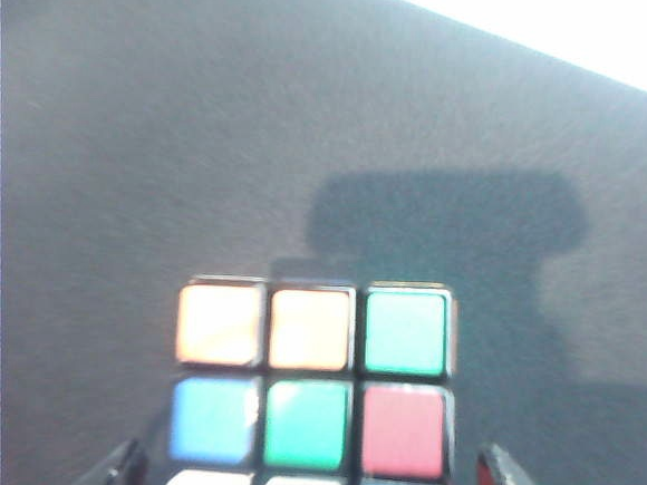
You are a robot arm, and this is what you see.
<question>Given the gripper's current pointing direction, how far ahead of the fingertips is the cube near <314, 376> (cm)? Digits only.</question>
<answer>1.2</answer>
